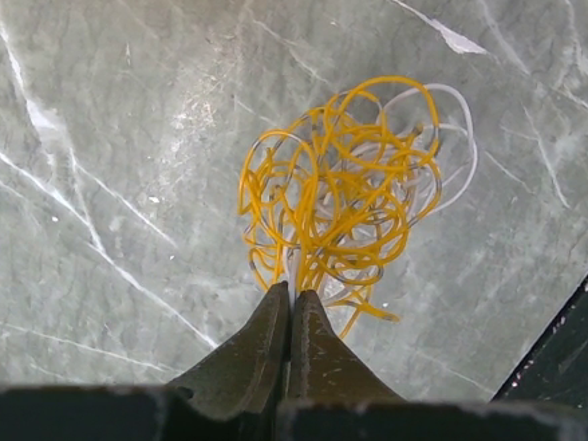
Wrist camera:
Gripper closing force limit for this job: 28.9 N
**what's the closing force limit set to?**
28.9 N

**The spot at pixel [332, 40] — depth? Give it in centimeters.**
22.1 cm

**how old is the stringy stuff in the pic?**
Can't tell its age from a photo.

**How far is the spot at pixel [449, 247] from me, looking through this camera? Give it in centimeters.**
24.9 cm

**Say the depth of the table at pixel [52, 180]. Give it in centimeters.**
24.8 cm

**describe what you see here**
A dark two-fingered gripper is at a tangled clump of yellow and whitish strands on a grey marble-look surface with white veins.

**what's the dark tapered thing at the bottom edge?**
the gripper's fingers

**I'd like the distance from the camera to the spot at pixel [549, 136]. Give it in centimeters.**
22.9 cm

